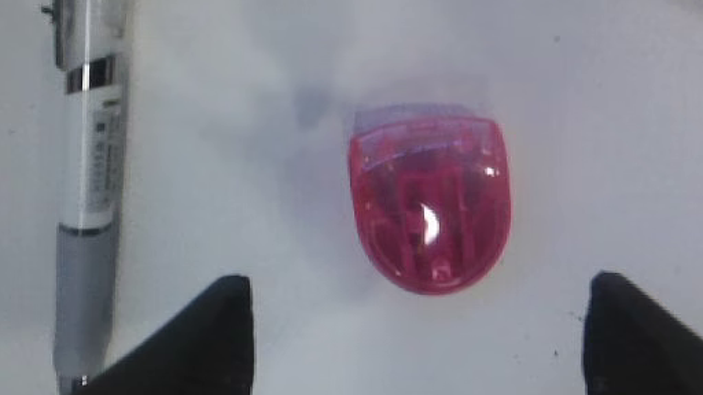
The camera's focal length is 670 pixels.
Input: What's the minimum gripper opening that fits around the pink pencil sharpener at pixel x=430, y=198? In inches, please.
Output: approx. 1.4 in
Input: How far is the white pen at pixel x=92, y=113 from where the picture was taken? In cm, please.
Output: approx. 15.1 cm
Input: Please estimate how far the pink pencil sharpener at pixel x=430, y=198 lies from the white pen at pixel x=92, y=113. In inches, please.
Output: approx. 3.1 in
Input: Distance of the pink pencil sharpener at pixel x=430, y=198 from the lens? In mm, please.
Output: approx. 153 mm
